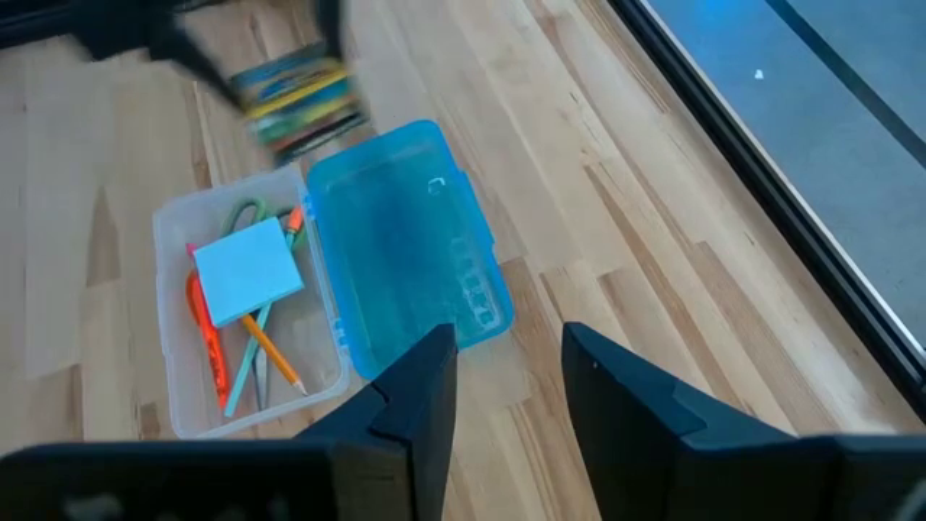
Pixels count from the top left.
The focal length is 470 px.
The forward offset of the orange pen at (204, 326) from the gripper's fingertips along the approach axis is 0.27 meters.
The orange pencil at (272, 352) lies ahead of the gripper tips, along the gripper axis, by 0.24 meters.
Aligning the claw with the orange pencil at (272, 352) in the gripper frame takes 0.18 meters left and 0.15 meters down.
In the photo, the orange pen at (204, 326) is found to the left of the gripper.
